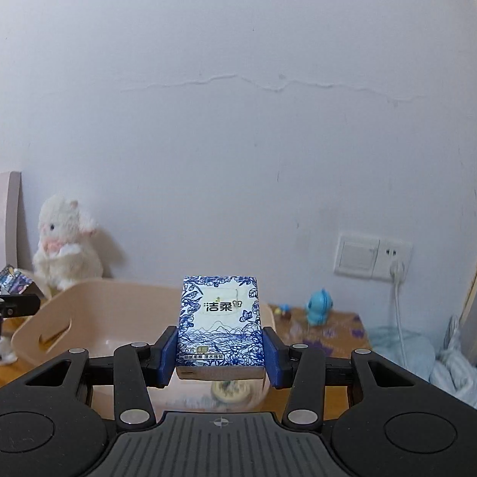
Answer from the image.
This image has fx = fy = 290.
How wide is the blue-and-white tissue pack at (219, 345) where the fingers would close on it?
A. 71 millimeters B. 40 millimeters
B

Which has the larger depth value, the small blue figurine at (319, 305) or the blue-and-white tissue pack at (219, 345)?
A. the small blue figurine B. the blue-and-white tissue pack
A

